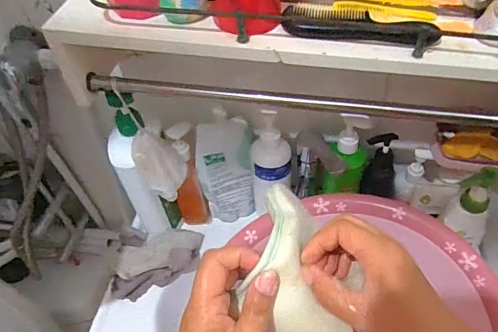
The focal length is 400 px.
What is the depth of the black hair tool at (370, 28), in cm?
44.4
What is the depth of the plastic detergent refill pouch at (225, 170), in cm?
67.6
